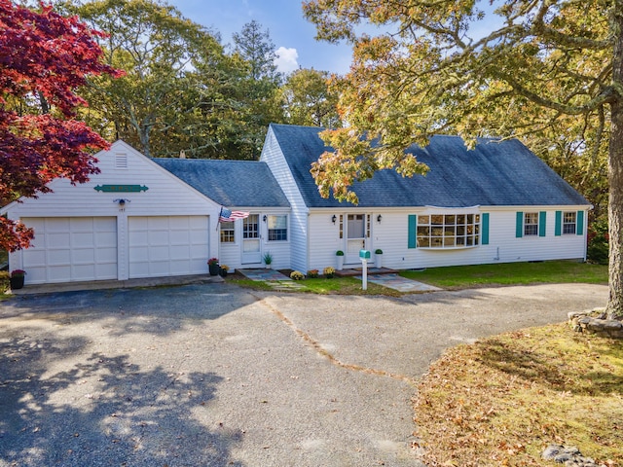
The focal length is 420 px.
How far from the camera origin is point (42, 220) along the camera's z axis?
1357cm

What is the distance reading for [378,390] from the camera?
239 inches

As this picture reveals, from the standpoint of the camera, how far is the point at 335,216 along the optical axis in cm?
1634

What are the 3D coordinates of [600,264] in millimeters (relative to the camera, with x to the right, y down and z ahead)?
(13585, 1443, 19672)

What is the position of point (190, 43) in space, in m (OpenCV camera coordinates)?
(-7.84, -12.32, 27.05)

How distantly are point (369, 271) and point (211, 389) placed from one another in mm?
11013

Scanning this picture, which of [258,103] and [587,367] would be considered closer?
[587,367]

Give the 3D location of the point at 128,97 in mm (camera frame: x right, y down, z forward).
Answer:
(-11072, -8194, 25219)

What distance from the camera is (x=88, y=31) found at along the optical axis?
339 inches

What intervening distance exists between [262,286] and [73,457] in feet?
30.6

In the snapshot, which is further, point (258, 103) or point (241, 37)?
point (241, 37)

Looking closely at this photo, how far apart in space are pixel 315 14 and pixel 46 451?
30.6 ft

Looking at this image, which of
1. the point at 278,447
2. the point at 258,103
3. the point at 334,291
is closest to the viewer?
the point at 278,447

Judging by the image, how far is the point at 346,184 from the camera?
9.94 m

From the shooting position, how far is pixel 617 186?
8.37 metres

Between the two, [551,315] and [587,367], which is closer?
[587,367]

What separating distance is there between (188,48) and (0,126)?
863 inches

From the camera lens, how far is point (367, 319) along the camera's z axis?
9.91 m

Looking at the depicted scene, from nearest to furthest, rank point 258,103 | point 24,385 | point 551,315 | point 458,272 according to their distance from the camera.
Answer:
1. point 24,385
2. point 551,315
3. point 458,272
4. point 258,103

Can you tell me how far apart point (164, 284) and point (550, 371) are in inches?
439

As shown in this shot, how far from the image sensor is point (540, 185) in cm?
2089

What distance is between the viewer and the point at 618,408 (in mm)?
5414

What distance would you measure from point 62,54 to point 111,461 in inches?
283
